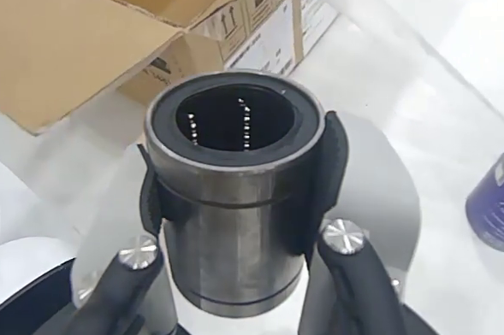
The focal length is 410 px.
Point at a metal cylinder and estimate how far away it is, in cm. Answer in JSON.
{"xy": [220, 249], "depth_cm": 11.1}
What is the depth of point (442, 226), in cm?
34.0
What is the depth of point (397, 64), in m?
0.434
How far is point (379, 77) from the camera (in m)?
0.430
